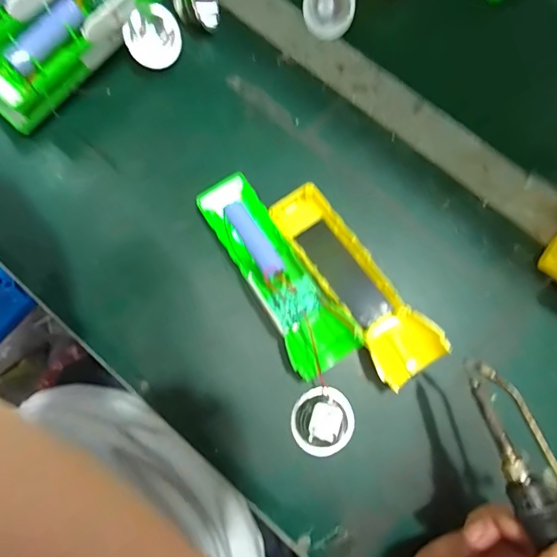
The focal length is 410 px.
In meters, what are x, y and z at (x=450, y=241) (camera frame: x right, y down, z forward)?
(0.142, -0.031, 0.341)

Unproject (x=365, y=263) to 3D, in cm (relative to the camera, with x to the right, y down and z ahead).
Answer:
(6.7, -1.2, 31.6)

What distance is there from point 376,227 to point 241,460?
0.702 ft

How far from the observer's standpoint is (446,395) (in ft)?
1.023

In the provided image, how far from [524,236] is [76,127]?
385 mm

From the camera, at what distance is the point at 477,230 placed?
34.0 cm

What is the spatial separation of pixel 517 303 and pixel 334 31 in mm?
281

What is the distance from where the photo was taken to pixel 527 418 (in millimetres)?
233

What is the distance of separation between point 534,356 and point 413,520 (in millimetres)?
150

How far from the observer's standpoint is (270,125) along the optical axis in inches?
14.07

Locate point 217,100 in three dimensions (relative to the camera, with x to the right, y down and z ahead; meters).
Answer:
(-0.054, -0.158, 0.365)

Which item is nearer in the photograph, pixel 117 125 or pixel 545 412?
pixel 545 412

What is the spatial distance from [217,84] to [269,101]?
4.9 centimetres

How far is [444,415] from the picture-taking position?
0.309 meters

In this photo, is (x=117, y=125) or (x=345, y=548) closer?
(x=345, y=548)

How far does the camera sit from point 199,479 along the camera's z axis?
361mm

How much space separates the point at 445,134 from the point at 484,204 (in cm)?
6.8

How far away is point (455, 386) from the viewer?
1.025 ft

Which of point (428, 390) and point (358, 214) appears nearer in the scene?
point (428, 390)

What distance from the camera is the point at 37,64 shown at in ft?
1.021

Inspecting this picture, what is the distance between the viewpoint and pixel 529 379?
0.302 meters
